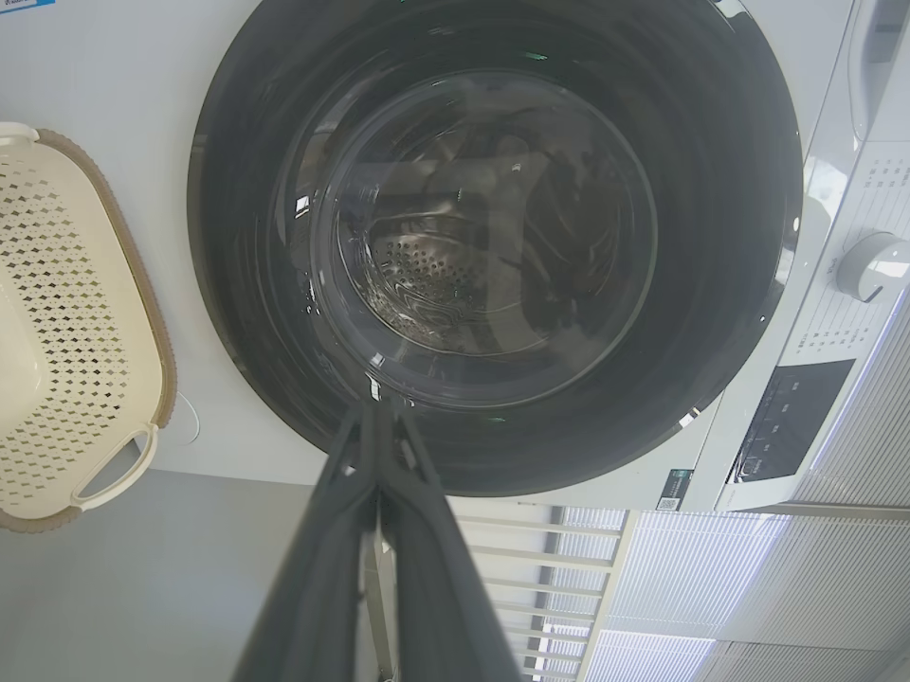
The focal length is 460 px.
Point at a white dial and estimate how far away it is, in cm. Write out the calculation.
Location: (880, 263)
Edge pixels: (862, 300), (894, 235)
Size in pixels = sqrt((894 - 862)^2 + (300 - 235)^2) = 72 px
Actual size ≈ 5.3 cm
Depth = focal length * actual size / size in pixels = 460 * 5.3 / 72 = 33.9 cm
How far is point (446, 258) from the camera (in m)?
0.41
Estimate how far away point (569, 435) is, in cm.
42.9
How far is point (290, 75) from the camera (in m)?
0.32
